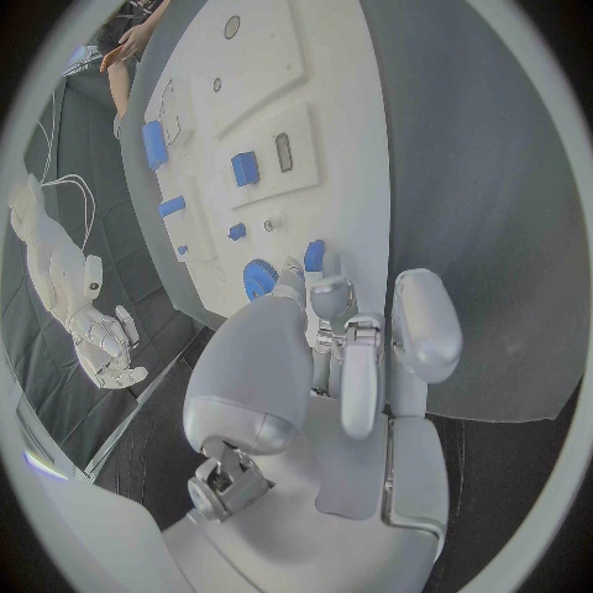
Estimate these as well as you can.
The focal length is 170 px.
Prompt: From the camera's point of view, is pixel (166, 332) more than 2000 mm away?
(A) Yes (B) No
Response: B

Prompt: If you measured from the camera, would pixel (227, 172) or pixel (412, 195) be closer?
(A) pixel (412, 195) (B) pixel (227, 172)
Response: A

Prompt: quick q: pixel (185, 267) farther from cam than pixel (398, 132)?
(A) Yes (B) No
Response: A

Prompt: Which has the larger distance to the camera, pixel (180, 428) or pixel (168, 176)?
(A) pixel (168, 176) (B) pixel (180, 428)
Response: B

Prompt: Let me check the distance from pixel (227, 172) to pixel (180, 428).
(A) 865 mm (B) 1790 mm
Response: A

